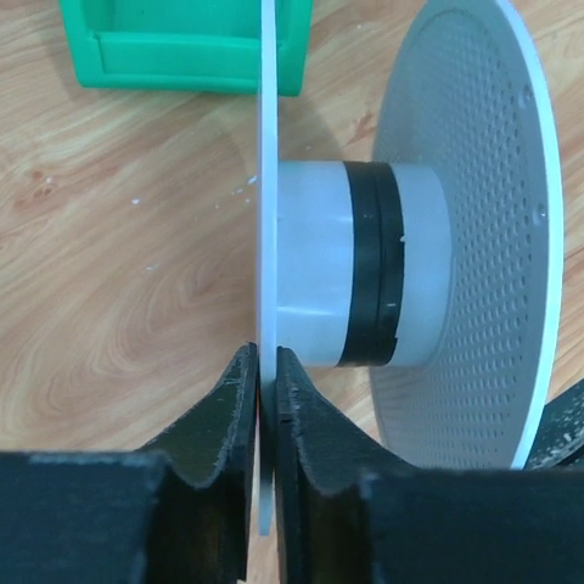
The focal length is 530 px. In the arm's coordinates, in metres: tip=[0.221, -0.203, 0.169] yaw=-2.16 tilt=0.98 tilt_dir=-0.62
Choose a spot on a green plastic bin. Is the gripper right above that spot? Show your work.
Green plastic bin: at (147, 43)
Where the gripper would land: (252, 350)
Error right in the picture ≈ -0.056 m
Error up in the picture ≈ 0.154 m
Picture right, in the arm's axes = (cos(yaw), sin(yaw)) = (cos(-2.16), sin(-2.16)) = (-0.556, -0.831)
Picture up, in the arm's axes = (-sin(yaw), cos(yaw)) = (0.831, -0.556)
Move = error right · picture right + error up · picture up = -0.056 · (-0.556, -0.831) + 0.154 · (0.831, -0.556) = (0.159, -0.039) m
Goal = tip + move = (0.221, -0.203) + (0.159, -0.039) = (0.380, -0.242) m
Distance to move = √(0.159² + (-0.039)²) = 0.164 m
Lined up (within 0.02 m)? 0.164 ≥ 0.02, so no
